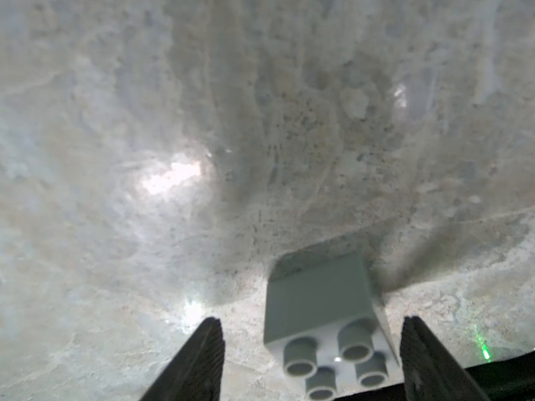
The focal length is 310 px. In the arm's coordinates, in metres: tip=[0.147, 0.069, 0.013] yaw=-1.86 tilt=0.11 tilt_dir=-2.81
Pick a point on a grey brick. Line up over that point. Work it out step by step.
Grey brick: at (325, 316)
Going straight down, the gripper lands at: (309, 334)
Gap right in the picture: about 0.003 m
Gap up in the picture: about 0.018 m
Picture right, in the arm's axes = (cos(yaw), sin(yaw)) = (cos(-1.86), sin(-1.86)) = (-0.285, -0.958)
Picture up, in the arm's axes = (-sin(yaw), cos(yaw)) = (0.958, -0.285)
Move = gap right * picture right + gap up * picture up = 0.003 * (-0.285, -0.958) + 0.018 * (0.958, -0.285) = (0.016, -0.008) m
Target = tip + move = (0.147, 0.069) + (0.016, -0.008) = (0.163, 0.061) m
Distance to move = sqrt(0.016^2 + (-0.008)^2) = 0.018 m
Lined up already (within 0.02 m)? 0.018 < 0.02, so yes
